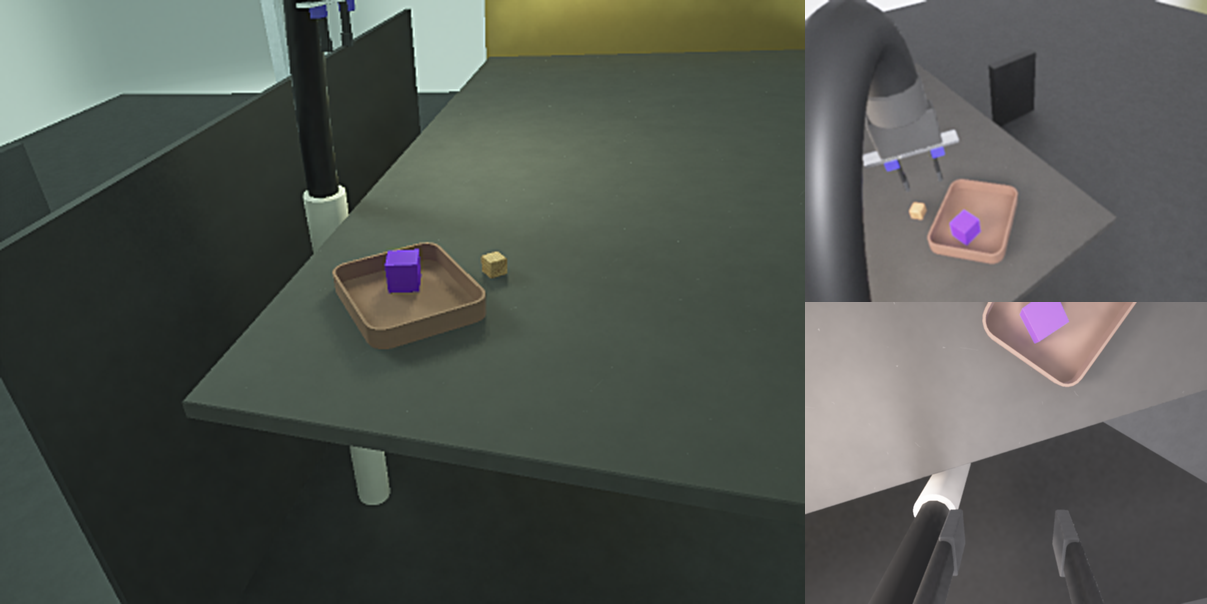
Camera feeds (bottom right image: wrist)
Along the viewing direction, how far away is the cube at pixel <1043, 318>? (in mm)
343

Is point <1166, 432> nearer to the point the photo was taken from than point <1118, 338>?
no

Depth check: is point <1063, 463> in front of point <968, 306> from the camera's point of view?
no

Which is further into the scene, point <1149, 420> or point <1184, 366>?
point <1149, 420>

